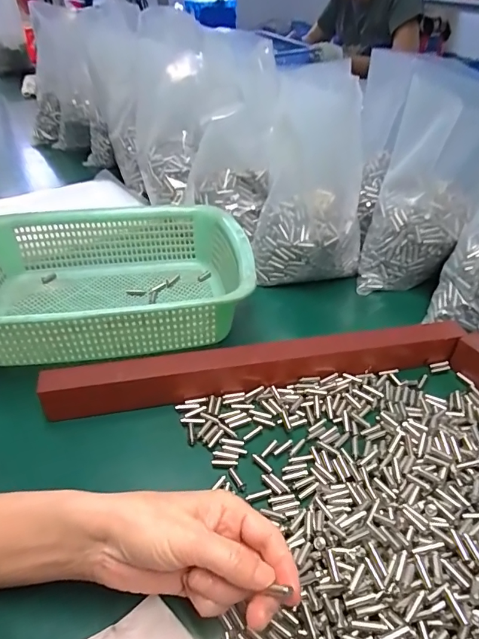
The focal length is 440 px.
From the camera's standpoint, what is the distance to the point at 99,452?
1.201ft

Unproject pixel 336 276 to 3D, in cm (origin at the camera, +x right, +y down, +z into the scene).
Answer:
(12.5, -5.1, 56.5)

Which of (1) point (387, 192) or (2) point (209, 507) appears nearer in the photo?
(2) point (209, 507)

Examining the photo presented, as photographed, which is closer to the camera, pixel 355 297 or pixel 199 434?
pixel 199 434

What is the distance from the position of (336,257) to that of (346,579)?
0.363m

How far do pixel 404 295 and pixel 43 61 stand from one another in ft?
2.807

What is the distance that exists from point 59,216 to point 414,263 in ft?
1.393

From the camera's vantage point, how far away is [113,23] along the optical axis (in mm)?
871

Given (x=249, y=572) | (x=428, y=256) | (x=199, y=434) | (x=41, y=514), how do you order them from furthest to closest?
(x=428, y=256)
(x=199, y=434)
(x=41, y=514)
(x=249, y=572)

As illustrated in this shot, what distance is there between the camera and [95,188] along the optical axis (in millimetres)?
749

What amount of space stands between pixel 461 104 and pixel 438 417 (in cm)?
28.8

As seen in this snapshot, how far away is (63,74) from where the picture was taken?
0.911 metres

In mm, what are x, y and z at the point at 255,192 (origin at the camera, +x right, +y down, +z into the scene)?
(22, -161, 597)

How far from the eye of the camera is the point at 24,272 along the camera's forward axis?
55.3 cm

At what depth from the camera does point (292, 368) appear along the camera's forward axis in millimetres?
415

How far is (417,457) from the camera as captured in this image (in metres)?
0.345

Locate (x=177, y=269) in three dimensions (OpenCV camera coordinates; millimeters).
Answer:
(-78, -60, 580)

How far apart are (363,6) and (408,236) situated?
129.9cm

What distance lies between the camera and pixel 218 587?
23.2 cm

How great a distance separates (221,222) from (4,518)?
0.383 metres

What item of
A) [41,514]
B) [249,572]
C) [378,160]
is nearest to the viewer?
[249,572]

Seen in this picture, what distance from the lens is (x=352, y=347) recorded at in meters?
0.414

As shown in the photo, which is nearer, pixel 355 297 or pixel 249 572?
pixel 249 572
